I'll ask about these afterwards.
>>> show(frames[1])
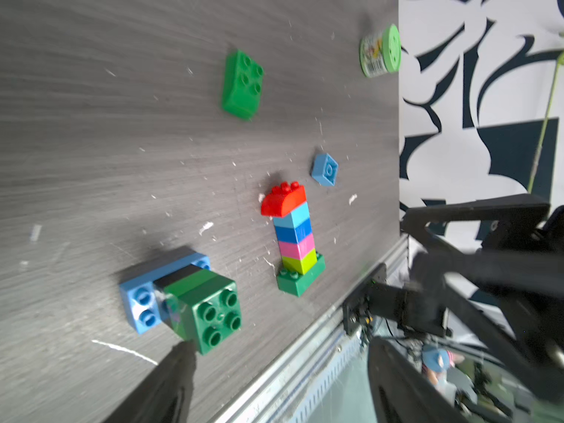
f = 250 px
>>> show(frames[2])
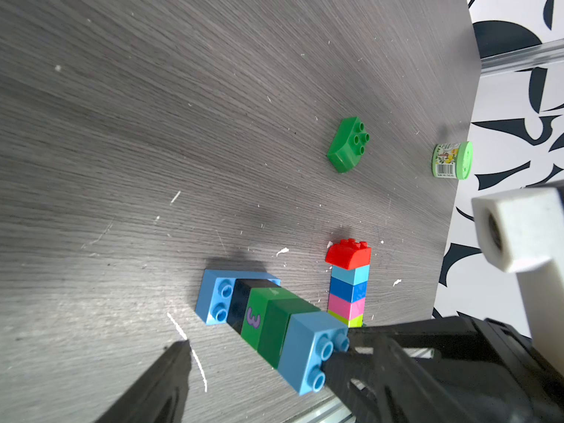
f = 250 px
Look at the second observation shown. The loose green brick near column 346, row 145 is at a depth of 26 cm.
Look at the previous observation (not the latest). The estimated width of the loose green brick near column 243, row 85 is 4 cm.
